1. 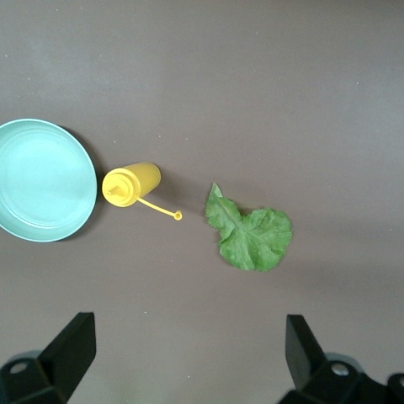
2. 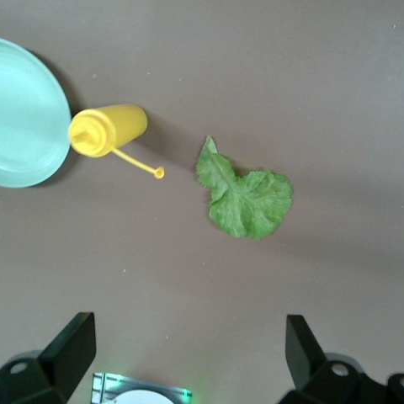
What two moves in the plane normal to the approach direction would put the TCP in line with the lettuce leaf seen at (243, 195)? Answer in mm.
Roughly 55mm to the right and 35mm up.
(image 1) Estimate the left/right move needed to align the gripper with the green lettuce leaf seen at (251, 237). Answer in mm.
Roughly 74mm to the right for the green lettuce leaf seen at (251, 237).
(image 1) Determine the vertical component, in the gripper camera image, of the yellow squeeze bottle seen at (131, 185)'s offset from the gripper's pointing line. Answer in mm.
Moving 55mm up aligns it.
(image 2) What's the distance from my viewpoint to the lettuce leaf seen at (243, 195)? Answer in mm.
Around 476mm.
